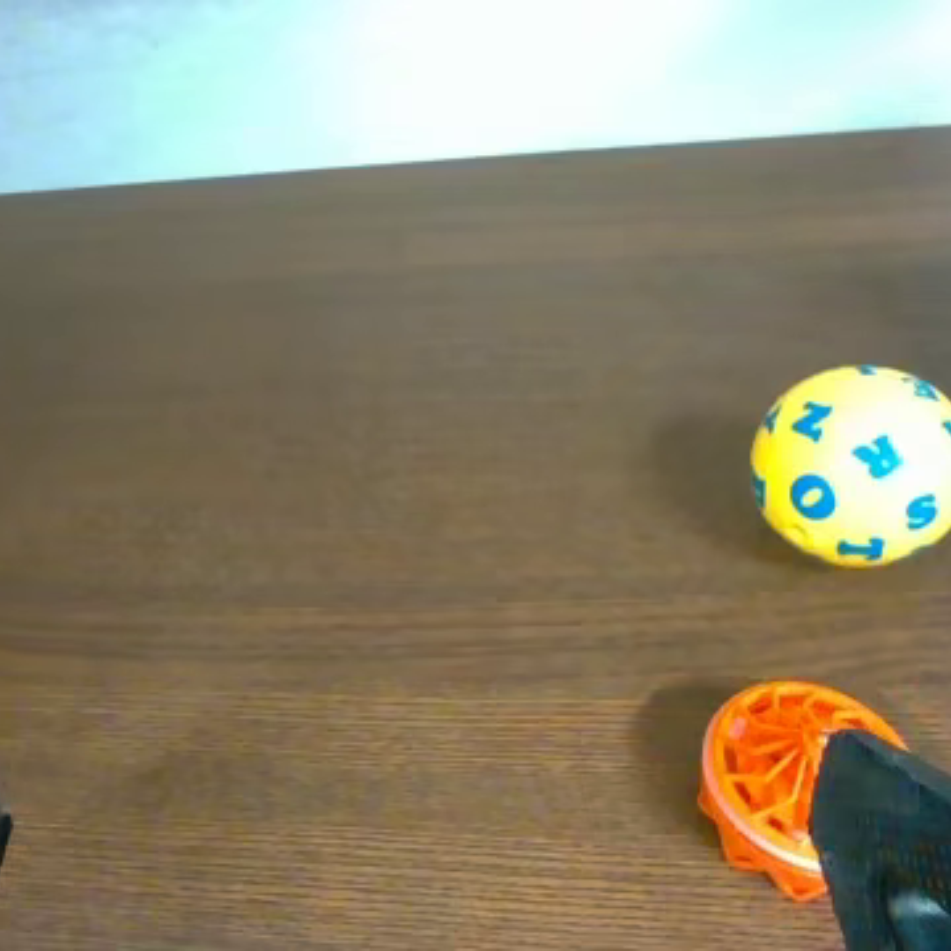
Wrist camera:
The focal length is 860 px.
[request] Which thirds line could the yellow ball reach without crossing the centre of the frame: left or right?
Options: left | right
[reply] right
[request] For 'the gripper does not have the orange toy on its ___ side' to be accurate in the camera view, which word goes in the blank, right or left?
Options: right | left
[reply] left
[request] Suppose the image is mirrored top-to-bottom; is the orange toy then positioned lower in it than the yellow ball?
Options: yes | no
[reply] no
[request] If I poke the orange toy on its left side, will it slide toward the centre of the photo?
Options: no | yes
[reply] no
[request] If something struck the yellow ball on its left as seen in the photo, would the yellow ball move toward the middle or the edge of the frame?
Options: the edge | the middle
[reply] the edge
